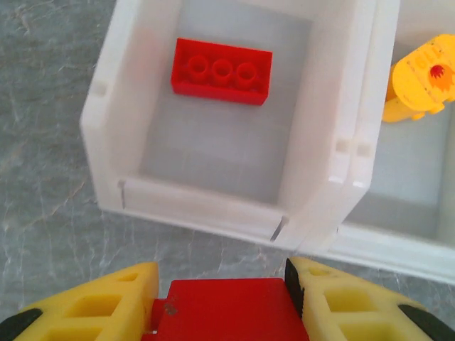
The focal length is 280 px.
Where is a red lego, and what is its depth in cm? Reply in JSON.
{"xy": [231, 74], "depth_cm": 18.4}
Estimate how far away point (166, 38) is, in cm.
18.5
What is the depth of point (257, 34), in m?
0.210
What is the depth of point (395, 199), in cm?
20.6
